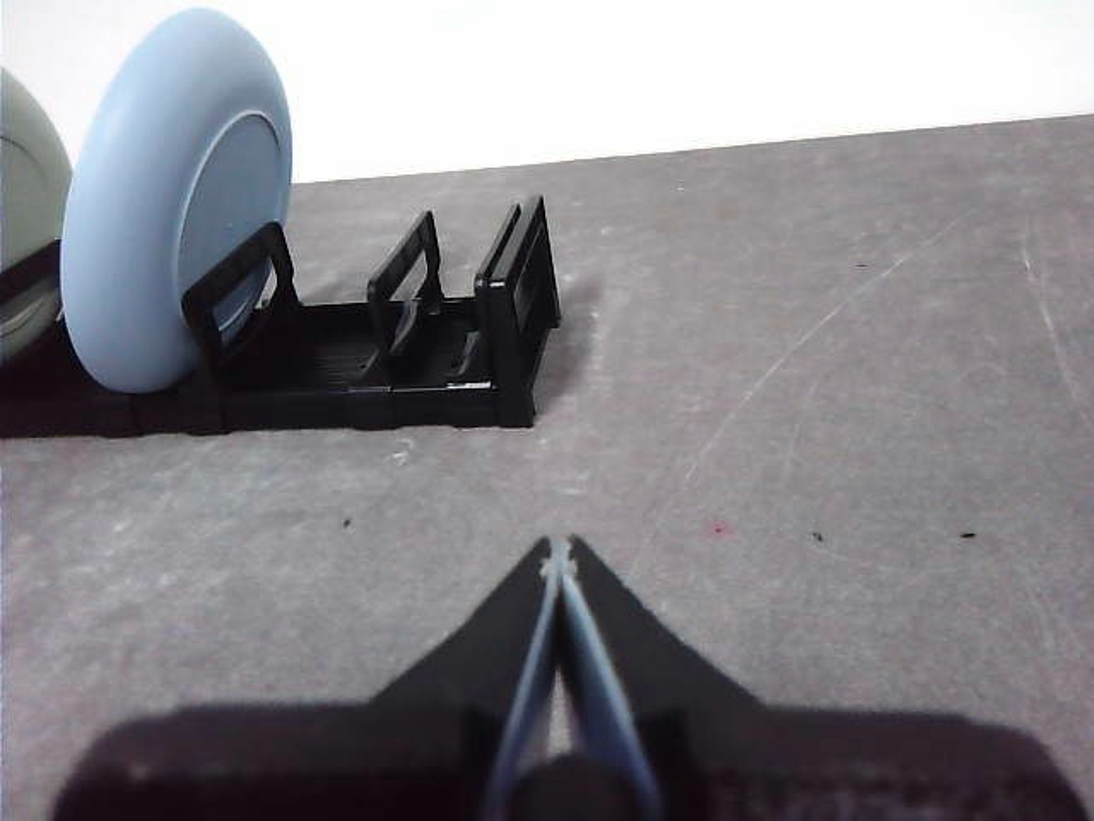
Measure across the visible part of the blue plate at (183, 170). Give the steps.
True size ~ 18.0 cm
Opposite edges: (88, 369), (254, 37)
Size in the image = sqrt((254 - 88)**2 + (369 - 37)**2) = 371 px
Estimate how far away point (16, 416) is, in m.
0.427
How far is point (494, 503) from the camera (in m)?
0.337
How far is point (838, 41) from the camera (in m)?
0.691
